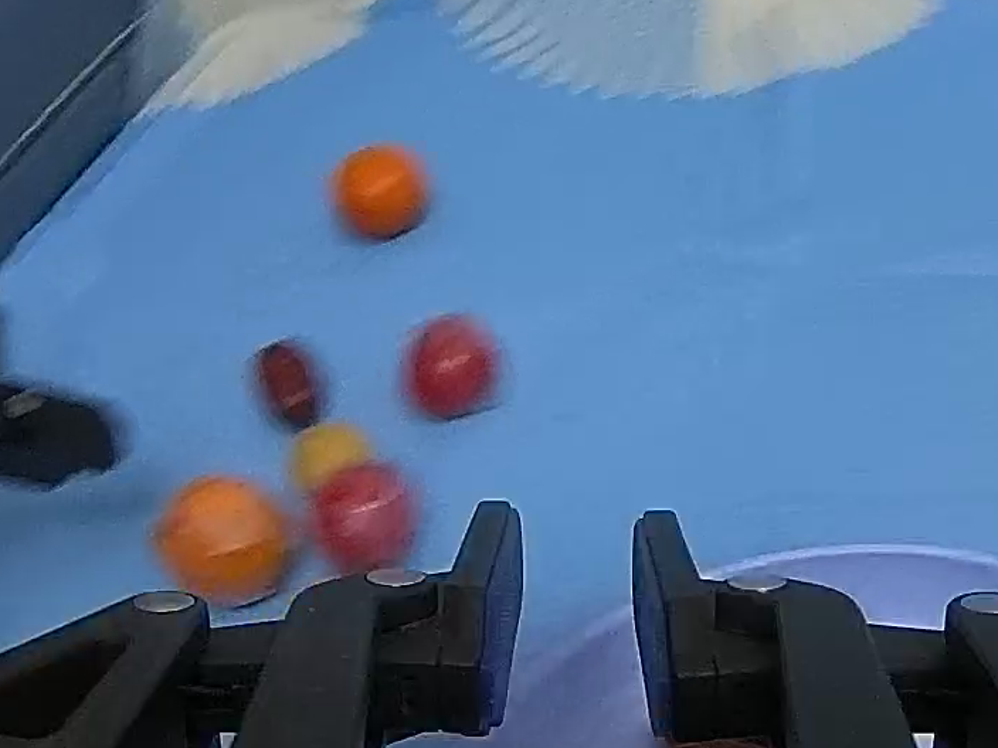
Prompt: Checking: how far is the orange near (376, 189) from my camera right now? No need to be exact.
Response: 41 centimeters.

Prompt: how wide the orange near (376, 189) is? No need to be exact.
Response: My estimate is 4 centimeters.

